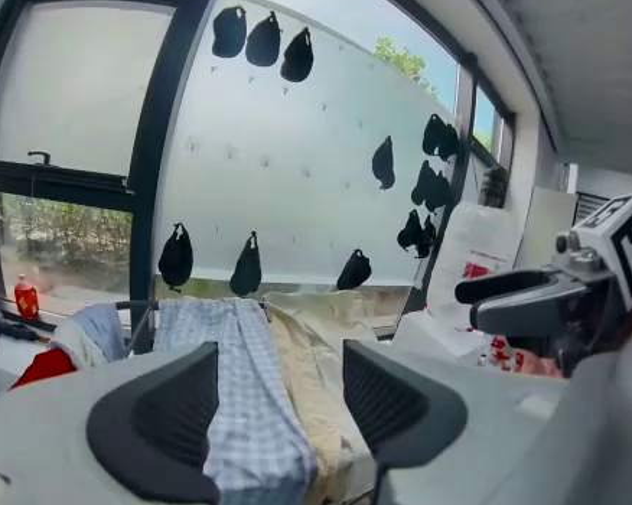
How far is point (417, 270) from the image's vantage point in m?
1.523

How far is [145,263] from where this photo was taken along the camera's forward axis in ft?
2.137

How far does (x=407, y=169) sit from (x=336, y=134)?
20.13 inches

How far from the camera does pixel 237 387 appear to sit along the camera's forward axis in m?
0.326

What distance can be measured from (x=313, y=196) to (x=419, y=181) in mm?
718

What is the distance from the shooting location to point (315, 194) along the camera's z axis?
3.220ft

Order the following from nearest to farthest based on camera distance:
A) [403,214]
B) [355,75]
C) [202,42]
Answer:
1. [202,42]
2. [355,75]
3. [403,214]

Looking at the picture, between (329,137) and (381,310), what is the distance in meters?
1.173

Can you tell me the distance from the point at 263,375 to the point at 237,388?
0.050 metres

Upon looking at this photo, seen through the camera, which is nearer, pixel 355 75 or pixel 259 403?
pixel 259 403

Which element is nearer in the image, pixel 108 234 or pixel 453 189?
pixel 108 234

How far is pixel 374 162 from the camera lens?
1066mm

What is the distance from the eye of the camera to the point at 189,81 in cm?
59.3

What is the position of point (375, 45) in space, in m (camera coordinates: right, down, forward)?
(0.351, -1.071, 0.862)

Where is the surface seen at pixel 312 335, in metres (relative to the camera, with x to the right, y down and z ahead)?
(-0.006, 0.189, 0.485)

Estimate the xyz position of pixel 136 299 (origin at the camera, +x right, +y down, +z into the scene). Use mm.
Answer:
(-682, 194, 669)

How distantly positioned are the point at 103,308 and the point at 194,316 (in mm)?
236

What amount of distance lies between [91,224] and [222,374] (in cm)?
81.7

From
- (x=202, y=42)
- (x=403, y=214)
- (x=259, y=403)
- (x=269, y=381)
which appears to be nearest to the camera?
(x=259, y=403)

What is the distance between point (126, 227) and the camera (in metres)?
0.653

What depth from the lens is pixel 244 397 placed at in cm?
31.0

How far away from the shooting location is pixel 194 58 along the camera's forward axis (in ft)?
1.820
